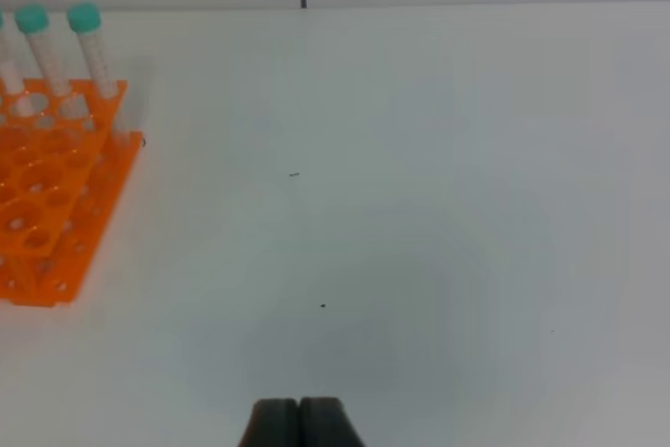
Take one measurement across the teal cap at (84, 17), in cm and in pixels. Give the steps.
Real size ≈ 2.0 cm
Edge pixels: (68, 21), (99, 14)
Size in the image = √((99 − 68)² + (21 − 14)²) = 32 px
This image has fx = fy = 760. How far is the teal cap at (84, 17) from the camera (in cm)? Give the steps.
Distance from the camera = focal length × real size ÷ size in the image = 760 × 2.0 ÷ 32 = 47.5 cm
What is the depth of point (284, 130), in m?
0.594
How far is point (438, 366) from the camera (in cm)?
44.2
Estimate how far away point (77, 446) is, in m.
0.426
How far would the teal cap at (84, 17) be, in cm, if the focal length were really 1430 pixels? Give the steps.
Distance from the camera = focal length × real size ÷ size in the image = 1430 × 2.0 ÷ 32 = 89.4 cm
